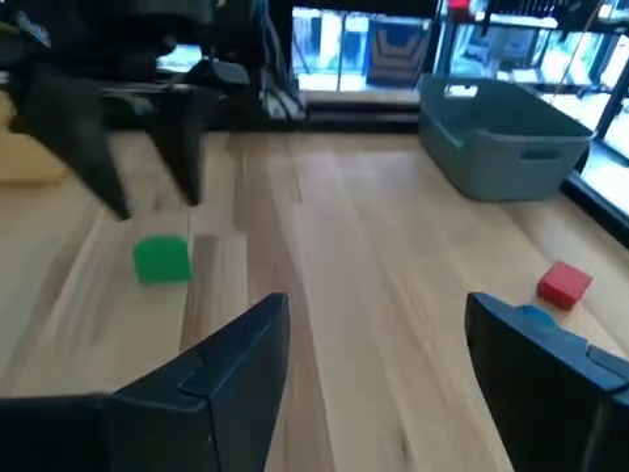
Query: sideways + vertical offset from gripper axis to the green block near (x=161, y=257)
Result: 14.2cm to the left / 6.7cm down
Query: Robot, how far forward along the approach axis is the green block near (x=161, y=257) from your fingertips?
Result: 18.7cm
